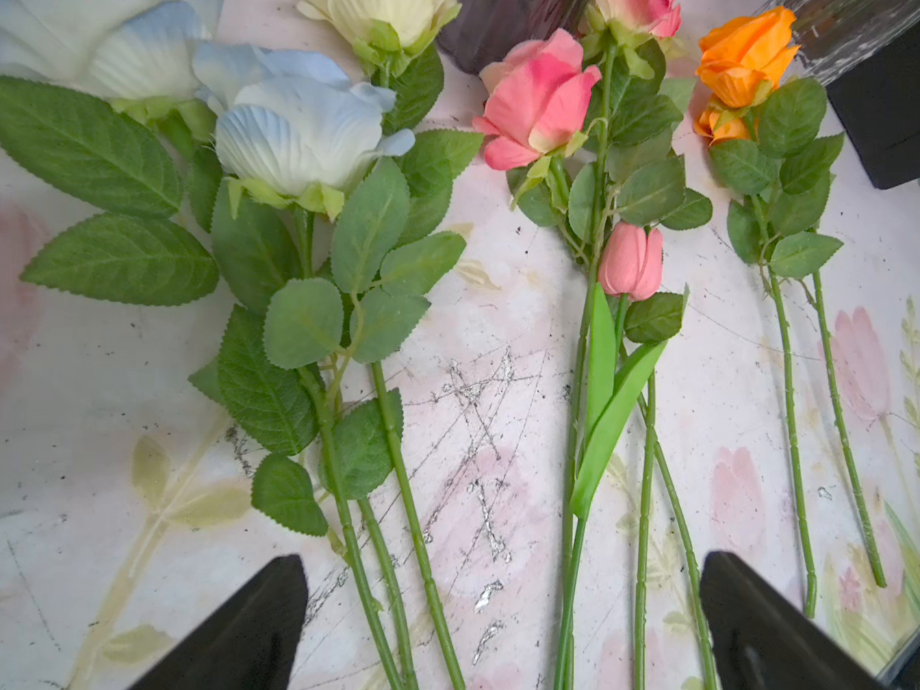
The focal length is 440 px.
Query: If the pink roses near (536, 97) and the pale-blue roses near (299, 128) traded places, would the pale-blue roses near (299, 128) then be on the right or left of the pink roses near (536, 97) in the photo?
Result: right
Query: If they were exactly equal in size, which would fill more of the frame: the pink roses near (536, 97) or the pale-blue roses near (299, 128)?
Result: the pale-blue roses
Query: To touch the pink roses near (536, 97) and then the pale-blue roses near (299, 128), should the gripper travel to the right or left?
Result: left
